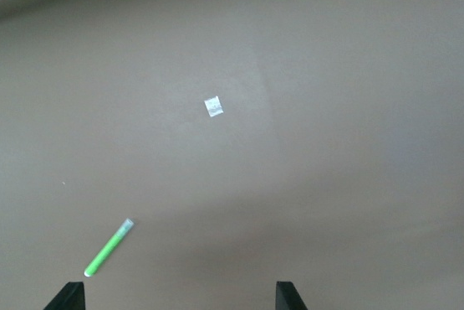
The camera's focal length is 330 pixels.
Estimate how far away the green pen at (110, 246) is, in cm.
62.8
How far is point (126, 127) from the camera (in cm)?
57.0
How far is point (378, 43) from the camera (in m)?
0.525
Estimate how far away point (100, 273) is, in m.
0.595
